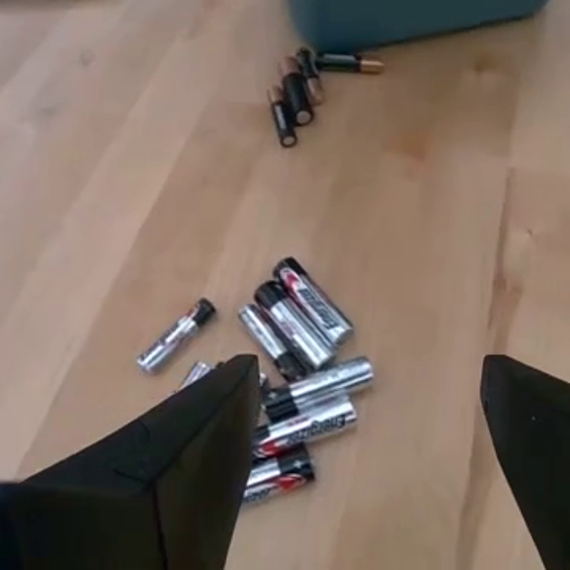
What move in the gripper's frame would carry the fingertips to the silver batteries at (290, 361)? The gripper should go 3.0 cm to the left, 5.4 cm down and 11.2 cm forward.
